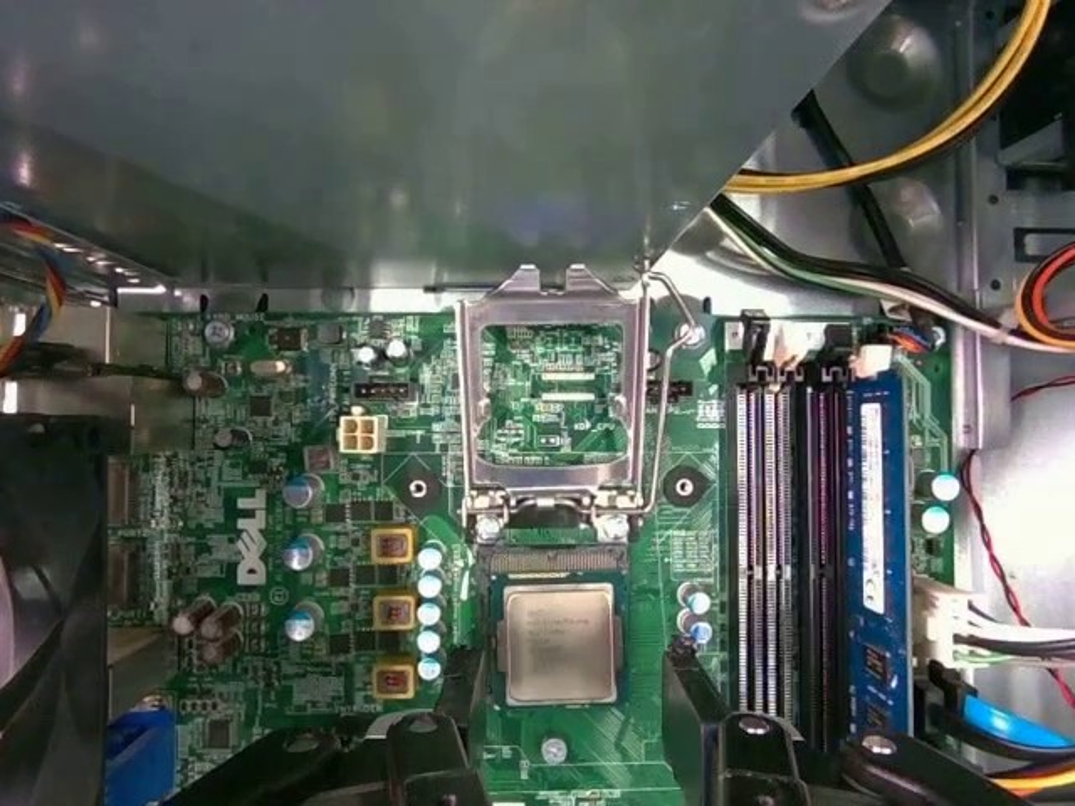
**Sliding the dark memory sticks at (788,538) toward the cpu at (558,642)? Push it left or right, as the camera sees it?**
Left.

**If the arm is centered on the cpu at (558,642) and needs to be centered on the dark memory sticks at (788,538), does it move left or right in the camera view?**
Right.

